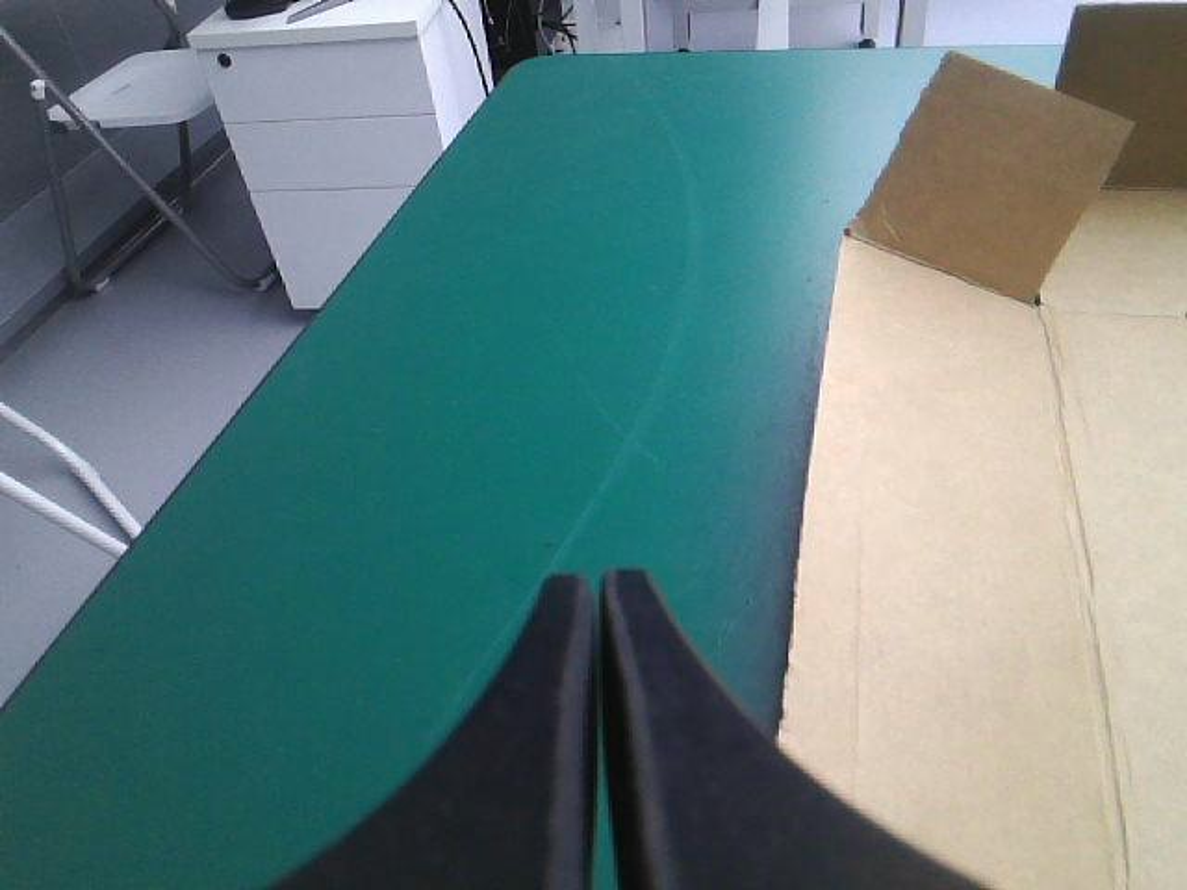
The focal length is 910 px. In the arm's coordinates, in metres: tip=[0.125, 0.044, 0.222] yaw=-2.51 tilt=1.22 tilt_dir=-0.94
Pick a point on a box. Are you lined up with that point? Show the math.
Box: pixel (965, 559)
Going straight down, the gripper lands: below the image
Offset right in the image ~ 0.132 m
Offset up in the image ~ 0.140 m
Image right, in the arm's axes = (cos(yaw), sin(yaw)) = (cos(-2.51), sin(-2.51)) = (-0.807, -0.590)
Image up, in the arm's axes = (-sin(yaw), cos(yaw)) = (0.590, -0.807)
Move = offset right * image right + offset up * image up = 0.132 * (-0.807, -0.590) + 0.140 * (0.590, -0.807) = (-0.024, -0.191) m
Goal = tip + move = (0.125, 0.044) + (-0.024, -0.191) = (0.101, -0.147) m
Length of the move = sqrt((-0.024)**2 + (-0.191)**2) = 0.193 m
Lined up (within 0.02 m)? 0.193 >= 0.02, so no
